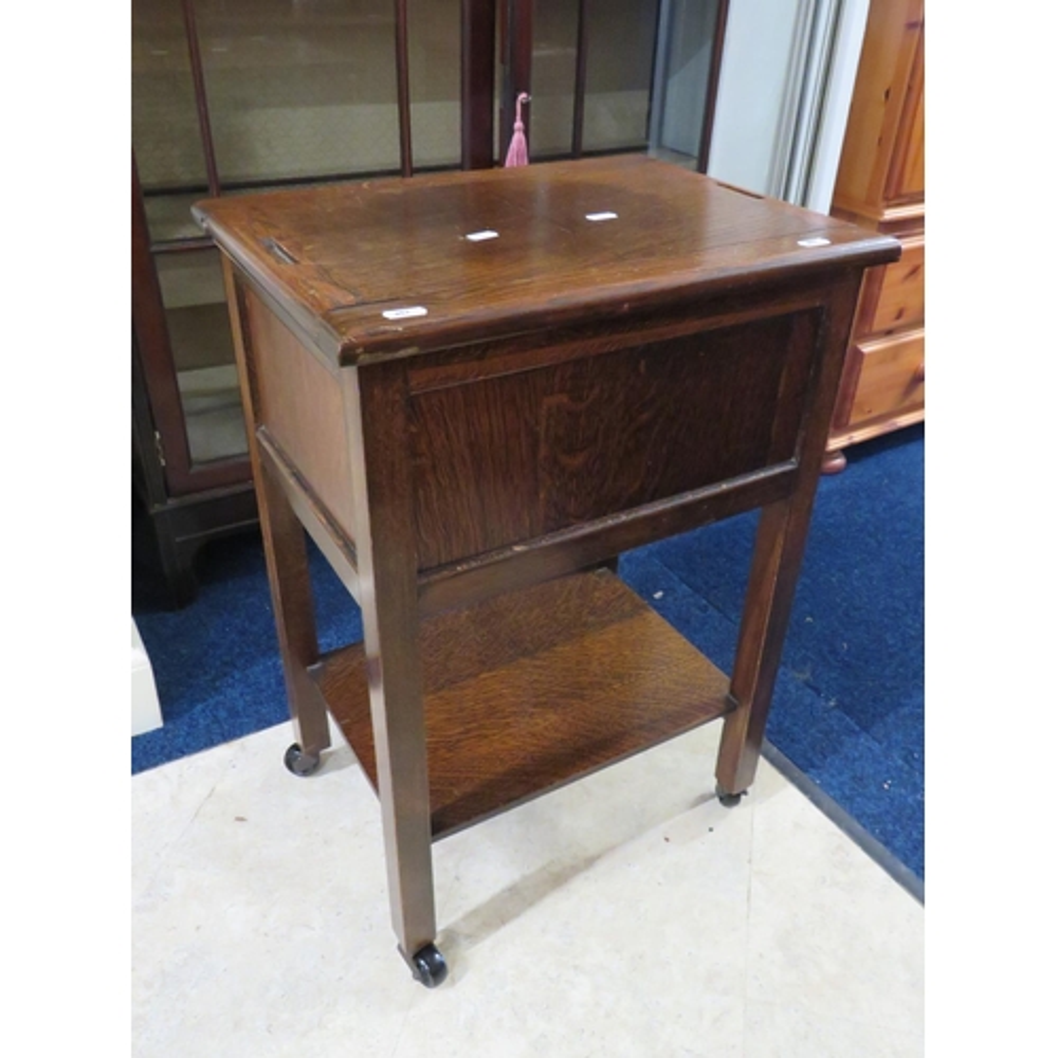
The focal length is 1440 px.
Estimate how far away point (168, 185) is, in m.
1.634
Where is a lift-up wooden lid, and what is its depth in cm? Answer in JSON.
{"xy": [513, 250], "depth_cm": 116.7}
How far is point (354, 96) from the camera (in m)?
1.687
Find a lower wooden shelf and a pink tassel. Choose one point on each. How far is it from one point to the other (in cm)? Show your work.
Lower wooden shelf: pixel (534, 692), depth ≈ 148.7 cm
Pink tassel: pixel (519, 138), depth ≈ 166.9 cm
Gap in the image plane ≈ 62.2 cm
Depth gap = 166.9 − 148.7 = 18.2 cm
Total distance = √(gap in the image plane² + depth gap²) = √(62.2² + 18.2²) = 64.8 cm
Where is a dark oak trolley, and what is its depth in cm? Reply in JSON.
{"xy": [527, 462], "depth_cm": 115.2}
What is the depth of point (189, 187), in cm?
164.5
